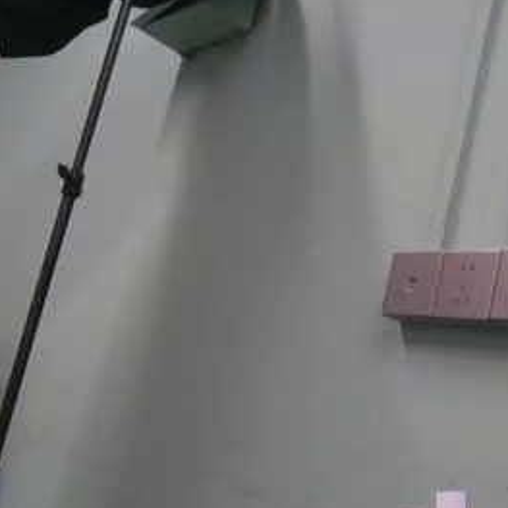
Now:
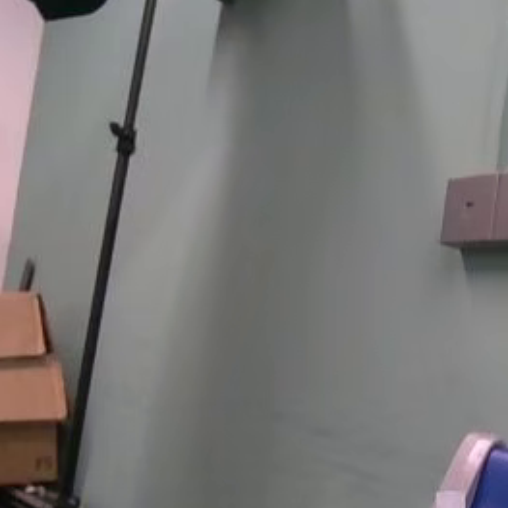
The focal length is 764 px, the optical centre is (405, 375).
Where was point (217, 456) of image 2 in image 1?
out of view
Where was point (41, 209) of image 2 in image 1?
out of view
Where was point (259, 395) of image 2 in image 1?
[186, 449]
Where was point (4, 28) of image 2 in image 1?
out of view
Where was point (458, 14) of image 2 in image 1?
[414, 97]
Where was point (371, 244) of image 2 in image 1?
[313, 308]
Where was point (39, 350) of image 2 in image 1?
out of view
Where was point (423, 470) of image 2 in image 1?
out of view
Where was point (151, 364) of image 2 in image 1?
[75, 408]
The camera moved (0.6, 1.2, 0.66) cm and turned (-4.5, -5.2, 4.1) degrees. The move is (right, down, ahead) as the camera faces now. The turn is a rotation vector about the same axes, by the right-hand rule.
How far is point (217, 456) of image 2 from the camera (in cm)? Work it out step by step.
In image 1: out of view, so can't triangulate
Estimated depth ≈ 140.9 cm
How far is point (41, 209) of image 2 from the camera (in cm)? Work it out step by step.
In image 1: out of view, so can't triangulate
Estimated depth ≈ 238.0 cm
